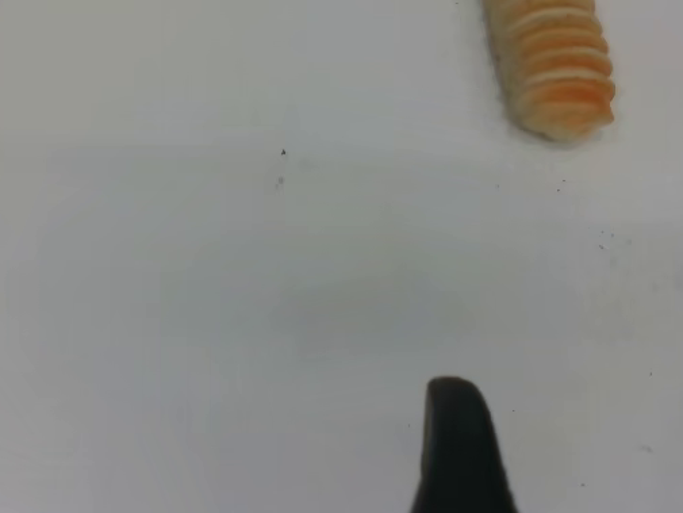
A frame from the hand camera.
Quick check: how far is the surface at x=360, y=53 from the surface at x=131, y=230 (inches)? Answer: Around 7.4 inches
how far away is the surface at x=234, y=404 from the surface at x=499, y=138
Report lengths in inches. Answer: Around 8.9 inches
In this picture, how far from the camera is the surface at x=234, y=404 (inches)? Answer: Around 17.1 inches
